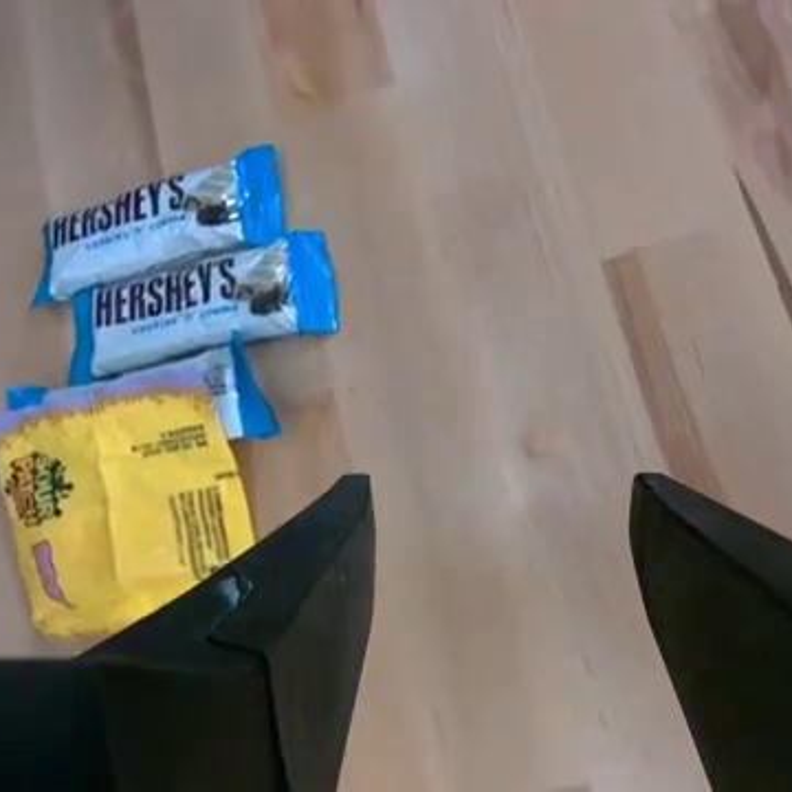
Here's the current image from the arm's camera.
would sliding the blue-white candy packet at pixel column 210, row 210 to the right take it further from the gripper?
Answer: no
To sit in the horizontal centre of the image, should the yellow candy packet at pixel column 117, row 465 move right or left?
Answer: right
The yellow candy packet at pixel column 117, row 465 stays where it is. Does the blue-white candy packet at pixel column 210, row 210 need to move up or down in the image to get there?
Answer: down
